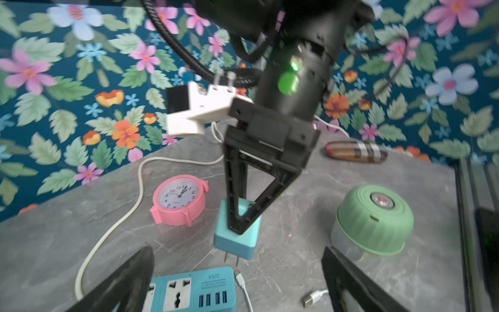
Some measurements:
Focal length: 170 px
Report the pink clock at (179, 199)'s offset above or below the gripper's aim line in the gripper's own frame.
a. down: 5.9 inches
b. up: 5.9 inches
a.
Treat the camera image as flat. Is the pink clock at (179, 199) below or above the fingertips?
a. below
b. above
b.
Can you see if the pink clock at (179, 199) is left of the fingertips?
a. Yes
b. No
a.
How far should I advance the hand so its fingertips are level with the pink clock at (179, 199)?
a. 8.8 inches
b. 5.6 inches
a.
